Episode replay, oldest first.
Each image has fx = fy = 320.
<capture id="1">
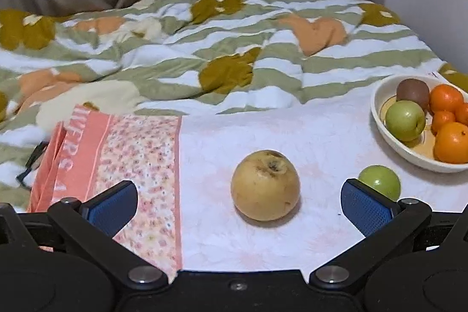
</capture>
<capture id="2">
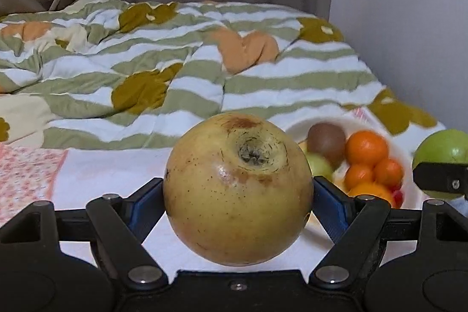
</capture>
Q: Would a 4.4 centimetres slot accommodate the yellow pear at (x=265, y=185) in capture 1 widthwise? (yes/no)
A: no
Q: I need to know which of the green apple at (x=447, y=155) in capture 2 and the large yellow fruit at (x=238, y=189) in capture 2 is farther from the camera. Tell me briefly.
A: The green apple is further.
